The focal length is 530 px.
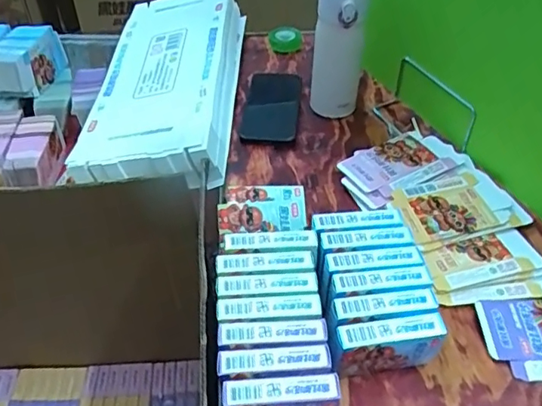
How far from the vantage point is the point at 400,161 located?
67.4cm

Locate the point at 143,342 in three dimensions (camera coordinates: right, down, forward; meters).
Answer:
(-0.241, 0.264, 1.006)

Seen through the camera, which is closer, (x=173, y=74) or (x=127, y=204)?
(x=127, y=204)

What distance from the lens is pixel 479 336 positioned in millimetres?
521

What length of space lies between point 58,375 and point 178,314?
0.31 metres

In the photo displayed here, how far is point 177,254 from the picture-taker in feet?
2.62

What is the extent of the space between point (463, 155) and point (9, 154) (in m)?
0.66

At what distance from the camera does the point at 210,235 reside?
0.68m

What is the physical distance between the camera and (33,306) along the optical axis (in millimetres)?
890

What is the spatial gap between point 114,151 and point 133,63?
198mm

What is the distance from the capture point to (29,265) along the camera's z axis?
791 millimetres

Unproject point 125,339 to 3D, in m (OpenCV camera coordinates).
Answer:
(-0.272, 0.255, 0.995)

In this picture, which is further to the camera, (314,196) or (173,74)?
(173,74)

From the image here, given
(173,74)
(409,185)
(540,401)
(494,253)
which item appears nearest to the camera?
(540,401)

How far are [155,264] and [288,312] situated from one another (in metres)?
0.40

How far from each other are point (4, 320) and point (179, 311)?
11.84 inches

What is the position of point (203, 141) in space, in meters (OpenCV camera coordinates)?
(-0.081, -0.074, 0.640)

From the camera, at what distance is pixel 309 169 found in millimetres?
686

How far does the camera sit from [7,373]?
103.4 cm

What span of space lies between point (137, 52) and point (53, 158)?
8.93 inches

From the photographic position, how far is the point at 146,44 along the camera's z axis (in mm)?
838

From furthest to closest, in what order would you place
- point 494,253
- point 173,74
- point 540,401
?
1. point 173,74
2. point 494,253
3. point 540,401
